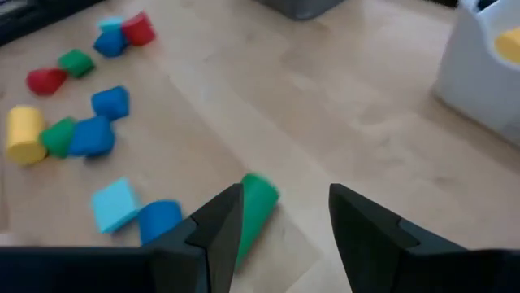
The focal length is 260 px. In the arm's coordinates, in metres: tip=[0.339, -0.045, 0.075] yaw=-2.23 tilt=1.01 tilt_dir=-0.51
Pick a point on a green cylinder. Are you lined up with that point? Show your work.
Green cylinder: at (261, 191)
Going straight down, the gripper lands at: (306, 248)
Error right in the image: about -0.025 m
Error up in the image: about 0.031 m
Image right, in the arm's axes = (cos(yaw), sin(yaw)) = (cos(-2.23), sin(-2.23)) = (-0.612, -0.790)
Image up, in the arm's axes = (-sin(yaw), cos(yaw)) = (0.790, -0.612)
Move = error right * image right + error up * image up = -0.025 * (-0.612, -0.790) + 0.031 * (0.790, -0.612) = (0.040, 0.001) m
Target = tip + move = (0.339, -0.045) + (0.040, 0.001) = (0.379, -0.044) m
Distance to move = sqrt(0.040^2 + 0.001^2) = 0.040 m
Lined up (within 0.02 m)? 0.040 >= 0.02, so no
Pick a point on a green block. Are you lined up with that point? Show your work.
Green block: at (57, 135)
Going straight down, the gripper lands at: (306, 248)
Error right in the image: about -0.227 m
Error up in the image: about 0.106 m
Image right, in the arm's axes = (cos(yaw), sin(yaw)) = (cos(-2.23), sin(-2.23)) = (-0.612, -0.790)
Image up, in the arm's axes = (-sin(yaw), cos(yaw)) = (0.790, -0.612)
Move = error right * image right + error up * image up = -0.227 * (-0.612, -0.790) + 0.106 * (0.790, -0.612) = (0.223, 0.114) m
Target = tip + move = (0.339, -0.045) + (0.223, 0.114) = (0.562, 0.069) m
Distance to move = sqrt(0.223^2 + 0.114^2) = 0.250 m
Lined up (within 0.02 m)? 0.250 >= 0.02, so no
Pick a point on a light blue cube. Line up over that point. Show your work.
Light blue cube: at (116, 203)
Going straight down, the gripper lands at: (306, 248)
Error right in the image: about -0.139 m
Error up in the image: about 0.032 m
Image right, in the arm's axes = (cos(yaw), sin(yaw)) = (cos(-2.23), sin(-2.23)) = (-0.612, -0.790)
Image up, in the arm's axes = (-sin(yaw), cos(yaw)) = (0.790, -0.612)
Move = error right * image right + error up * image up = -0.139 * (-0.612, -0.790) + 0.032 * (0.790, -0.612) = (0.110, 0.090) m
Target = tip + move = (0.339, -0.045) + (0.110, 0.090) = (0.449, 0.045) m
Distance to move = sqrt(0.110^2 + 0.090^2) = 0.142 m
Lined up before moving (within 0.02 m)? 0.142 >= 0.02, so no
